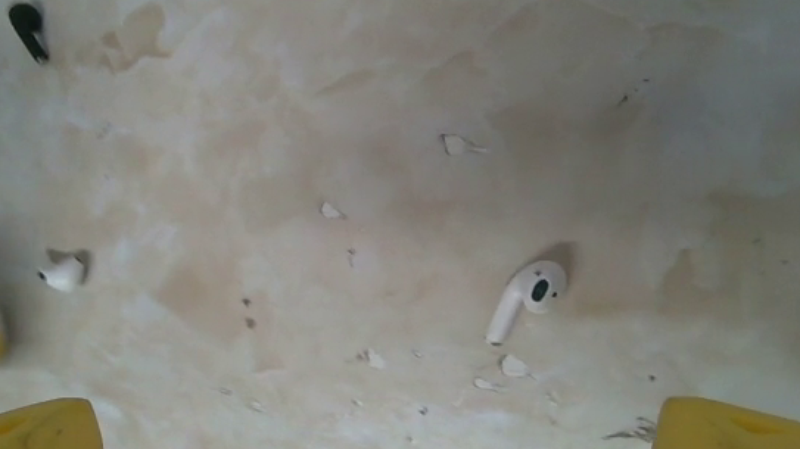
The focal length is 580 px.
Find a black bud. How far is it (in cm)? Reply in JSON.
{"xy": [28, 28], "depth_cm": 28.1}
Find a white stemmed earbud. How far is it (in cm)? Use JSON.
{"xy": [526, 299], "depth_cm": 16.7}
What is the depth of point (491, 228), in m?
0.184
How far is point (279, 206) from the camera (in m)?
0.220
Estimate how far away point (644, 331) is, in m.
0.163
